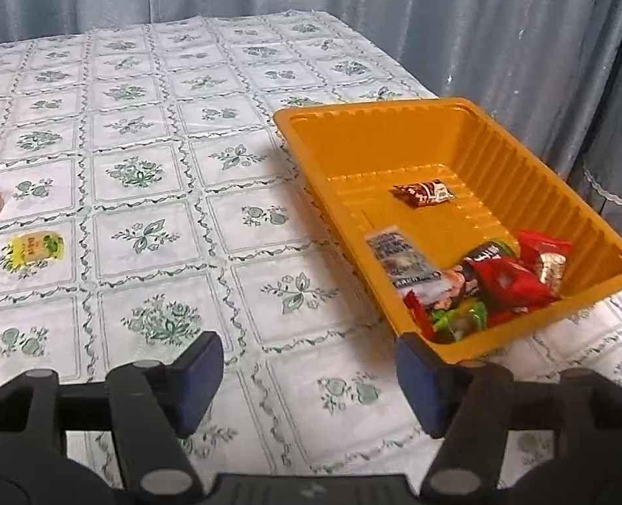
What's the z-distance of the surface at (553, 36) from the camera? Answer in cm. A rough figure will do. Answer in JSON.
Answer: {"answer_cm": 115}
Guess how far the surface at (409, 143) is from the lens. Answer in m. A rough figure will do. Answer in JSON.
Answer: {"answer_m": 0.48}
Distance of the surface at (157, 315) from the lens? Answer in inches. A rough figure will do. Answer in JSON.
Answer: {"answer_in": 13}
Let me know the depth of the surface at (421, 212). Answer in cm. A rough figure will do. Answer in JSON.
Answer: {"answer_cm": 44}
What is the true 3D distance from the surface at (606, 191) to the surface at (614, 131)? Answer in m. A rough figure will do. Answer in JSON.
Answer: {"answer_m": 0.18}
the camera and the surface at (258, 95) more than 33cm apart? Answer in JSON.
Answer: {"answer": true}
